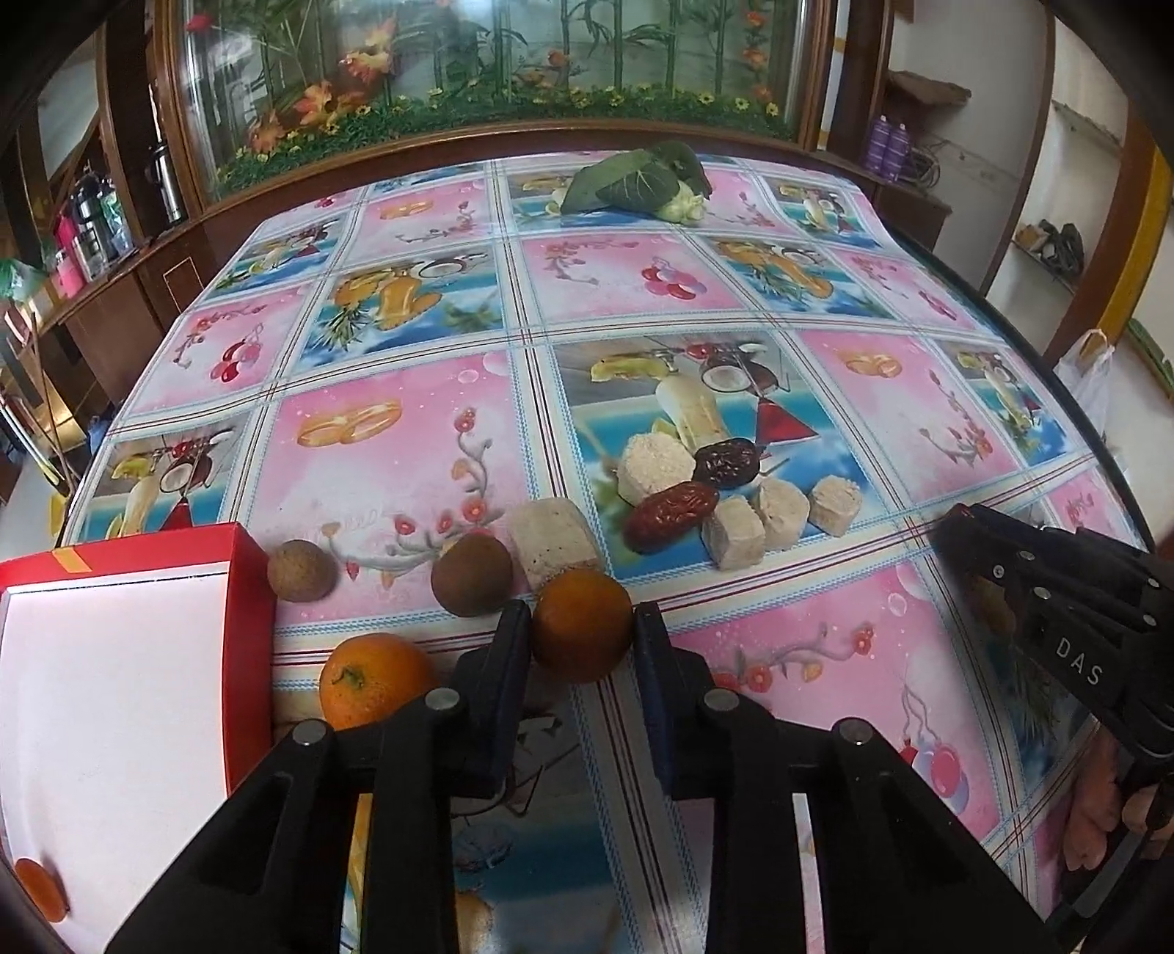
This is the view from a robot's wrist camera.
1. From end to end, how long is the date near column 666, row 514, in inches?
1.3 in.
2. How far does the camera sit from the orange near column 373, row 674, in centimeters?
9.7 cm.
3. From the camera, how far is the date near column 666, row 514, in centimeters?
14.0 cm.
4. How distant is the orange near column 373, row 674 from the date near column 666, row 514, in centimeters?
9.7 cm.
